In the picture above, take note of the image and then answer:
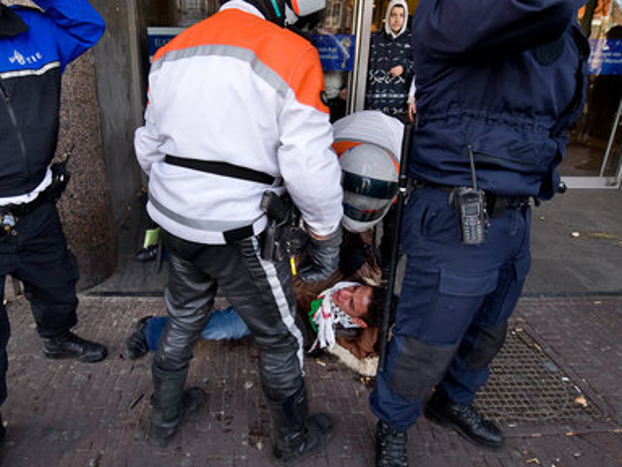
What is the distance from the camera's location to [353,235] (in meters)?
3.28

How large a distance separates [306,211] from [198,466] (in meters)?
1.43

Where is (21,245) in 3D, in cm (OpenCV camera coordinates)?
(-143, 6, 218)

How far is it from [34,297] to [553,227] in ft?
17.0

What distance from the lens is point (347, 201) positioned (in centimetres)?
221

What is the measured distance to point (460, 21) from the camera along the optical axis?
1.56 metres

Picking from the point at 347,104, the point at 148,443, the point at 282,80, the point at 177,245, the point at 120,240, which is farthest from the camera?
the point at 347,104

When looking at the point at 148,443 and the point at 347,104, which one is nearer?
the point at 148,443

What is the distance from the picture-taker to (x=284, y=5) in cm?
182

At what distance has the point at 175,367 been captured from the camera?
91.4 inches

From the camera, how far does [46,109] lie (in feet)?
6.76

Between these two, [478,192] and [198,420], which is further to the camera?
[198,420]

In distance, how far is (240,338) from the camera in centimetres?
320

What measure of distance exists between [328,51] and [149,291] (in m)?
3.81

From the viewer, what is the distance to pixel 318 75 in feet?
5.75

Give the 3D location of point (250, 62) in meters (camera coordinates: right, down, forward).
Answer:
(-0.22, -0.62, 1.64)

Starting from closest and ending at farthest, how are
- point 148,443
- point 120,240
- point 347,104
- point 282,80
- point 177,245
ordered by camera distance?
point 282,80 < point 177,245 < point 148,443 < point 120,240 < point 347,104

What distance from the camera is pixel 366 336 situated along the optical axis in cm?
299

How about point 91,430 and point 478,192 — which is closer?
point 478,192

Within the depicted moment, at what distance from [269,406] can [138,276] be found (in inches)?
86.3

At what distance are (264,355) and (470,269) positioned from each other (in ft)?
3.21

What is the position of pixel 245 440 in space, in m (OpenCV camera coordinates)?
(-0.36, 1.09, 2.53)

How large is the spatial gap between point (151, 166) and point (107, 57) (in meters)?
3.09
